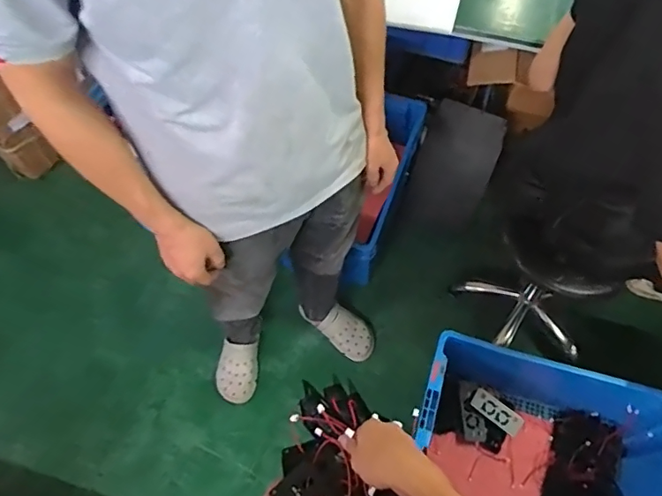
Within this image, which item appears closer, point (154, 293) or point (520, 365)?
point (520, 365)

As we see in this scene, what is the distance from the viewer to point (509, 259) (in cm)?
149.6

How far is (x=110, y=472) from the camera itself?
4.844ft

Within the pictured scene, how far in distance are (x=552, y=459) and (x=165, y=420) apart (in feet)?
3.579

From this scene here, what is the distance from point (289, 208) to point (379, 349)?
0.825 metres

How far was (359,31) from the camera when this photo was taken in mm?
763

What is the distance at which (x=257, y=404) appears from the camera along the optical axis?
1.538 m

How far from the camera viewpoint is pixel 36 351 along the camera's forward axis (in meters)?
1.677

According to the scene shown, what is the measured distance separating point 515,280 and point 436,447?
536mm

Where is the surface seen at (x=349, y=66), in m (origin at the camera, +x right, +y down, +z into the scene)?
(0.026, -0.254, 0.700)

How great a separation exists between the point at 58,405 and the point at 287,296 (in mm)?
713

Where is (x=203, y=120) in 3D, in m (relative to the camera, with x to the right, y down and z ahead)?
(-0.153, -0.156, 0.628)

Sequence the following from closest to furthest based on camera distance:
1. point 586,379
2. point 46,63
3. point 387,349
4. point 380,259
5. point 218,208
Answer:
1. point 46,63
2. point 218,208
3. point 586,379
4. point 387,349
5. point 380,259

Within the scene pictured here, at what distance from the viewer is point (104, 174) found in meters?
0.708

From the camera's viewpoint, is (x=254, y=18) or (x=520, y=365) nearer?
(x=254, y=18)

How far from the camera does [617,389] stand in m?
1.309

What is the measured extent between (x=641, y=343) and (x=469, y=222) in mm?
615

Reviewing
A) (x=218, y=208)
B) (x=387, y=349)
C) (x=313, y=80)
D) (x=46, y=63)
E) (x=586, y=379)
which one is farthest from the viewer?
(x=387, y=349)

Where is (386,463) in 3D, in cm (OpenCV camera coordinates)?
(5.5, 21.0, 49.8)

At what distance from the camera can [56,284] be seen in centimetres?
182.9

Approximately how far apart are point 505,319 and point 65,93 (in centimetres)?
129.1

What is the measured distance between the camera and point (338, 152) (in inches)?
32.14

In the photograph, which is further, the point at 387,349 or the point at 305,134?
the point at 387,349
